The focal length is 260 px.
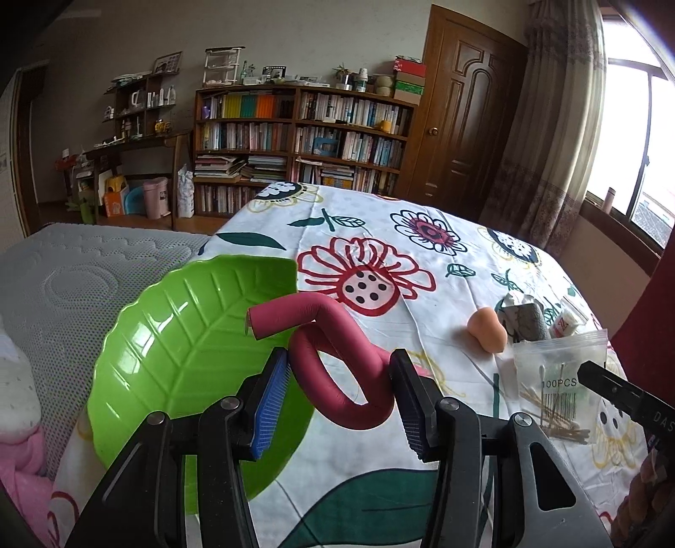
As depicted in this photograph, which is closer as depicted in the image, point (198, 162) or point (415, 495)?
point (415, 495)

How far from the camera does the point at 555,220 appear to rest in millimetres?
1130

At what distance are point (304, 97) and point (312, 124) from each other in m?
0.22

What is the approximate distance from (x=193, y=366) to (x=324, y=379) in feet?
0.47

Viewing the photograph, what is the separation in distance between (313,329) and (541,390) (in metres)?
0.28

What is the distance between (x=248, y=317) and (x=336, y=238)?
0.29 meters

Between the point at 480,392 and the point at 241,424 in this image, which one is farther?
the point at 480,392

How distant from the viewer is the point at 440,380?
0.724 feet

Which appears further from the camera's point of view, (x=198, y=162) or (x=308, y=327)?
(x=198, y=162)

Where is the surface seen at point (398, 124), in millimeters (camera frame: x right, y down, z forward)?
(411, -1121, 1515)

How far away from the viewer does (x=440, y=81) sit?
1367mm

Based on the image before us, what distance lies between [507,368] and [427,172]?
193.8cm

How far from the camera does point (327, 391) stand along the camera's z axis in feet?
0.35

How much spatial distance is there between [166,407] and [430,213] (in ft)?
1.84

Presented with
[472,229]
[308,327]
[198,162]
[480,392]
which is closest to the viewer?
[308,327]

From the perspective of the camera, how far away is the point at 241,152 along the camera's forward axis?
1.63m

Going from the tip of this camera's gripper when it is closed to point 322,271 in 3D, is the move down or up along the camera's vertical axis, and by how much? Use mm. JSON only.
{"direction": "up", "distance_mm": 53}

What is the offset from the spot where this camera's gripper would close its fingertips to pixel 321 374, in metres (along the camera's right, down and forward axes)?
(-0.007, 0.004, -0.021)

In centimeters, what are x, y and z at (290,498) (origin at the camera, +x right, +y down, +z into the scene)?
(-3.2, 14.1, 12.7)

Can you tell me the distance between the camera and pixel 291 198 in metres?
0.48

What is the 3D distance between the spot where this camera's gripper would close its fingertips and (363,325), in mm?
133

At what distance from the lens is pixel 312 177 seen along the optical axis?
5.799 ft

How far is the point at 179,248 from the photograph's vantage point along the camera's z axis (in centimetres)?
85.5

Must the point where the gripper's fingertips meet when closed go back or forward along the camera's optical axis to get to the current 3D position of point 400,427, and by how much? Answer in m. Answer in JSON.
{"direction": "forward", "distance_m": 0.051}

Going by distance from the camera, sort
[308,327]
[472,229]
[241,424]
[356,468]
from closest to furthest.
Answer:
[241,424]
[308,327]
[356,468]
[472,229]

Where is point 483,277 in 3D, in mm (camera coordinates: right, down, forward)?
(233, -14, 372)

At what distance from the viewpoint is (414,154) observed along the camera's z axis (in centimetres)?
172.4
